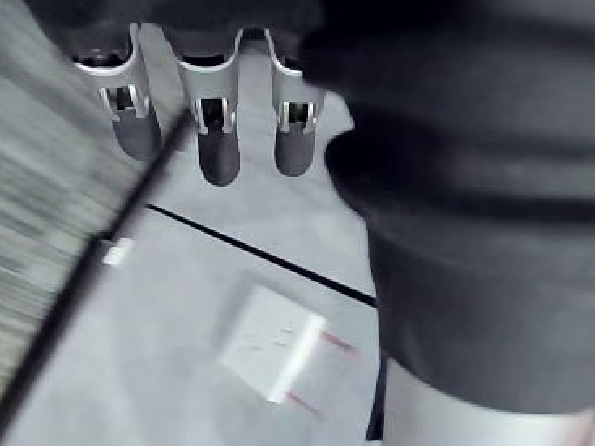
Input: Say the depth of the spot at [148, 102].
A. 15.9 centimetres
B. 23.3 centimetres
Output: A
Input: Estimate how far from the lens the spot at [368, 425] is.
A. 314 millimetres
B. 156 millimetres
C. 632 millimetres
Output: A
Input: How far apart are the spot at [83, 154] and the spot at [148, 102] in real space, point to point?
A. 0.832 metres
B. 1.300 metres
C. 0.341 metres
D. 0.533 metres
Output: D
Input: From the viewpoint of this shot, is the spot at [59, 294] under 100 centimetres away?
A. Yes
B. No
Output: A
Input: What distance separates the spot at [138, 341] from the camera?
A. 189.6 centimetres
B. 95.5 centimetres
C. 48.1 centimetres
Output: C
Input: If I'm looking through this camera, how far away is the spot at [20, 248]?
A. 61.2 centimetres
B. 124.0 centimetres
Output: A
